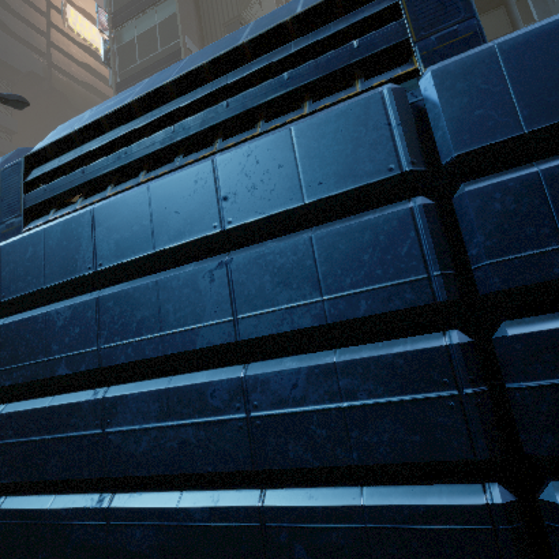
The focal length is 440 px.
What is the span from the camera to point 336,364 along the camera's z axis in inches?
124

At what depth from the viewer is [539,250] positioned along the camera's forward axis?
275cm

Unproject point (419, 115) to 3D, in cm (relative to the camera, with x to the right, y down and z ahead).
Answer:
(112, -134, 358)

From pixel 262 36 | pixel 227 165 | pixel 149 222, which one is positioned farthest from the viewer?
pixel 262 36

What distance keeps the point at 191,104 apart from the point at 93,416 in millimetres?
3351

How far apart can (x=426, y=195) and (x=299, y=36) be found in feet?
7.34

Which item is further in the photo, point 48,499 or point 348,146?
point 48,499

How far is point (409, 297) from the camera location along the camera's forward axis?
9.88ft

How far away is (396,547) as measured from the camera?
285cm

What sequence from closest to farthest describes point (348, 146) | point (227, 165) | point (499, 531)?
point (499, 531) → point (348, 146) → point (227, 165)

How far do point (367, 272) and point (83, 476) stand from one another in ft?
10.3

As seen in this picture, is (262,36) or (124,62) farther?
(124,62)

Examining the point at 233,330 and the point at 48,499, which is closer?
the point at 233,330

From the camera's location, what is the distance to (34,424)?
4.27 metres

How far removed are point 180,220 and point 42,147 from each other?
3.04 metres

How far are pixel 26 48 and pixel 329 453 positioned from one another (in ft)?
189

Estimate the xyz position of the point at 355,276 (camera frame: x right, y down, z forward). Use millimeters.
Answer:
(532, -33, 3179)

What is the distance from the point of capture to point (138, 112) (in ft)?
16.4

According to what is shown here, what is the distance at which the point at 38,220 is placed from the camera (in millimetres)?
5402

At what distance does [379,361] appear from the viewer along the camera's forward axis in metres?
3.03

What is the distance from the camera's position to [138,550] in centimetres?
359

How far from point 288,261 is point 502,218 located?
146 centimetres

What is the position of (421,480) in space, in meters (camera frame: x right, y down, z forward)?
(0.93, 1.32, 3.02)
